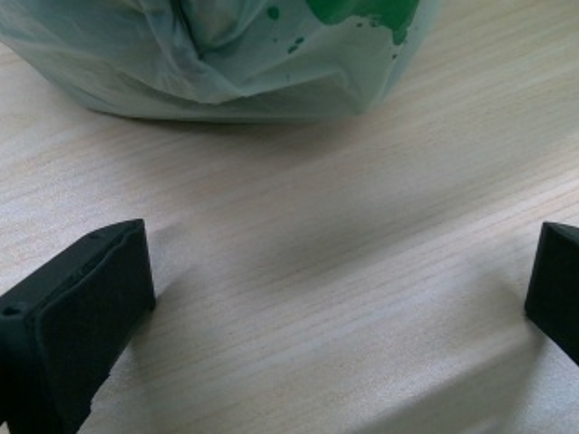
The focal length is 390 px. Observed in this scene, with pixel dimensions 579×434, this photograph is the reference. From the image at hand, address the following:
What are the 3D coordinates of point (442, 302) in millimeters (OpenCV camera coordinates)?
(38, 22, 97)

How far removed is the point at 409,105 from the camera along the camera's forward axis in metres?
0.125

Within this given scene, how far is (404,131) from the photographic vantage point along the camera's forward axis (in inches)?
4.74

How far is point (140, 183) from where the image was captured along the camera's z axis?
11.4cm

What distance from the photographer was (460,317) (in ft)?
0.313

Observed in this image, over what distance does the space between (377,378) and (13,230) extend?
103 millimetres

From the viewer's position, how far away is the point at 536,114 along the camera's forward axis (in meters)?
0.123

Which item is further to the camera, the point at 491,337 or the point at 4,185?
the point at 4,185

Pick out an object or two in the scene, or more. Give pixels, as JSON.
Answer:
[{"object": "bag", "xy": [219, 55]}]

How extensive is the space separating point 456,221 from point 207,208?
0.227 ft

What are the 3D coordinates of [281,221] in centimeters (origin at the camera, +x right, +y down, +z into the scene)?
(-0.2, 0.1, 10.8)

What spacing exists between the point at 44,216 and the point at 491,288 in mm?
121

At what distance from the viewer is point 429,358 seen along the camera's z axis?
0.299 feet

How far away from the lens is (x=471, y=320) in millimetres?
95

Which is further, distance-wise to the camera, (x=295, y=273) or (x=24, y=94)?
(x=24, y=94)

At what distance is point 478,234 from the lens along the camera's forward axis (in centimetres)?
10.5

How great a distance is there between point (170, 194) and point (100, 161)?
0.99 inches
